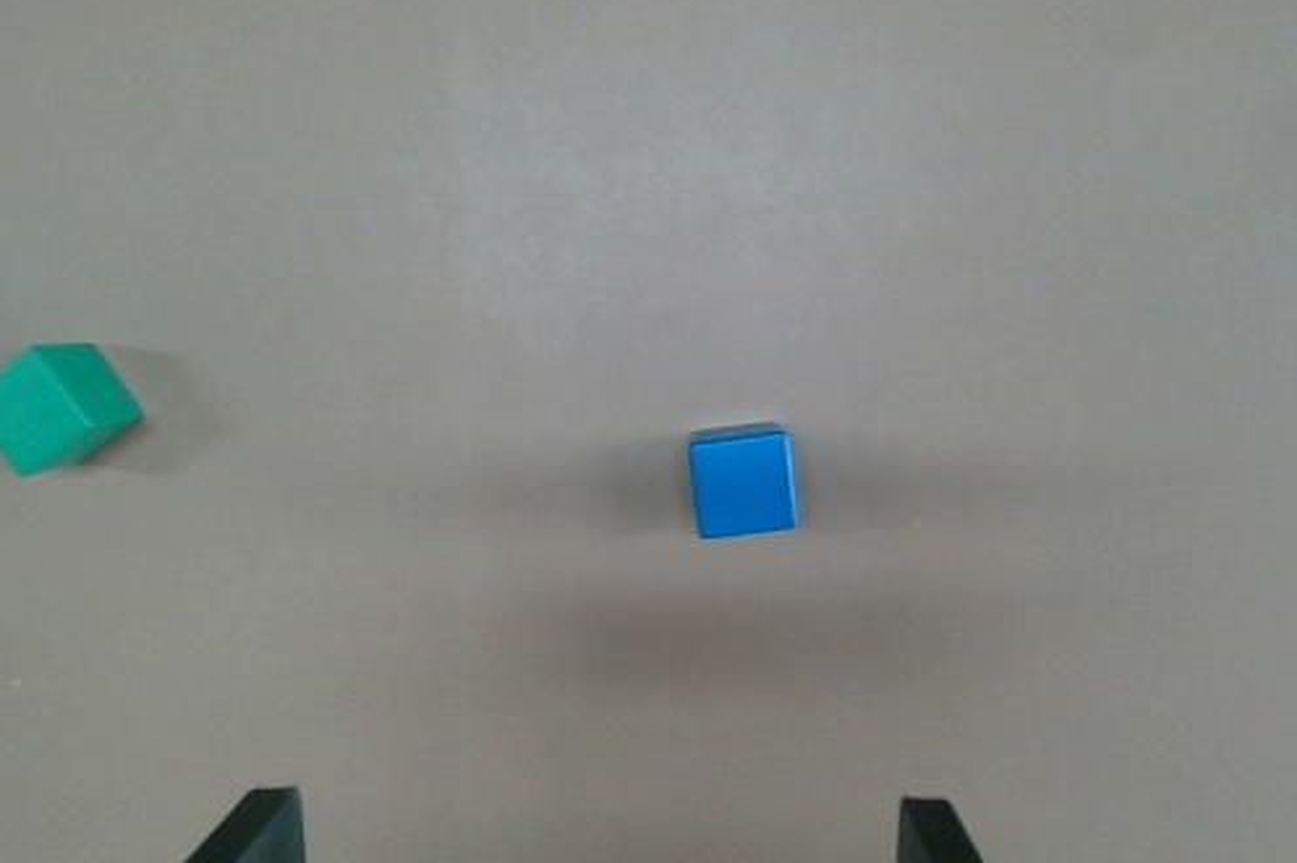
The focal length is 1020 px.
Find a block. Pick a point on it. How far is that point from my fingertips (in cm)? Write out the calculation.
Where the fingertips would meet: pixel (609, 817), depth ≈ 16.4 cm
Block: pixel (56, 404), depth ≈ 50.1 cm
Ahead = object depth - fingertip depth = 50.1 - 16.4 = 33.7 cm
Right of the fingertips ≈ -29.8 cm
Down from the fingertips ≈ -8.2 cm
Distance = √(ahead² + right² + down²) = √(33.7² + (-29.8)² + (-8.2)²) = 45.7 cm
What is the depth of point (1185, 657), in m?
0.564
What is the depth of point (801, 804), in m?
0.580
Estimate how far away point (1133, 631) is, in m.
0.562
